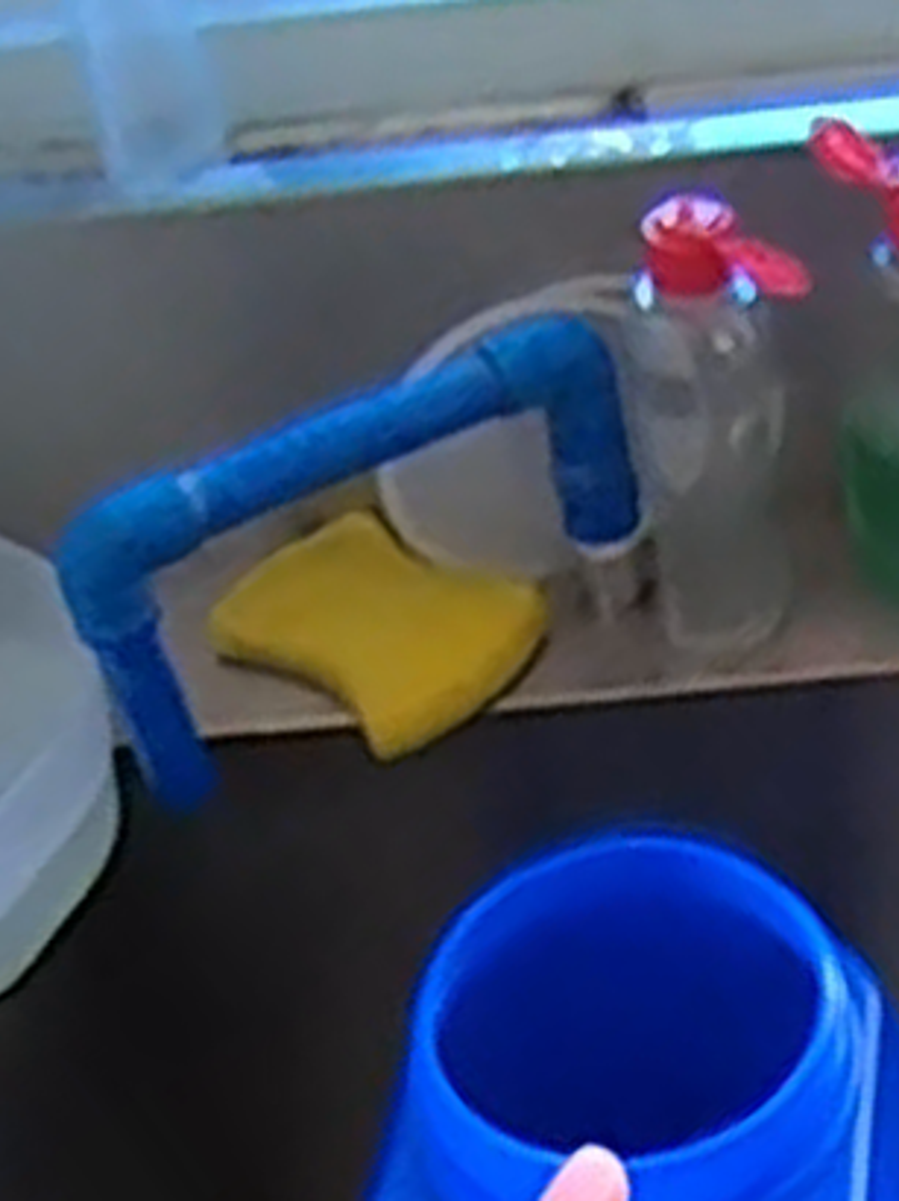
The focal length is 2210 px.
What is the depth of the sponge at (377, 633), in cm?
74.1
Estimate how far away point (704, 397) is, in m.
0.683
